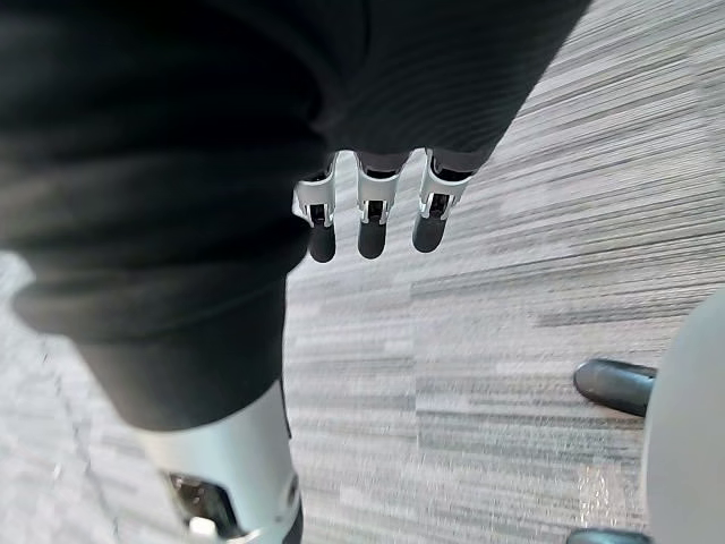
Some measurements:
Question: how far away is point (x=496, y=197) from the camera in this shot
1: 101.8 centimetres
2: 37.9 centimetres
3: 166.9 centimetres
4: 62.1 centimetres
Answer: 4

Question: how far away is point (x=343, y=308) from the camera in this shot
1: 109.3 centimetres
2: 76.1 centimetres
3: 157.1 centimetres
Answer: 2

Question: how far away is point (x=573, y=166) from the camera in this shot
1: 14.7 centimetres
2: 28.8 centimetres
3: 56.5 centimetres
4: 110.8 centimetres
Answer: 3

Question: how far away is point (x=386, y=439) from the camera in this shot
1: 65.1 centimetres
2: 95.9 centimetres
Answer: 1

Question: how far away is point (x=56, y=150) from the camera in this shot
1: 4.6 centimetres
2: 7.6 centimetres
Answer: 1

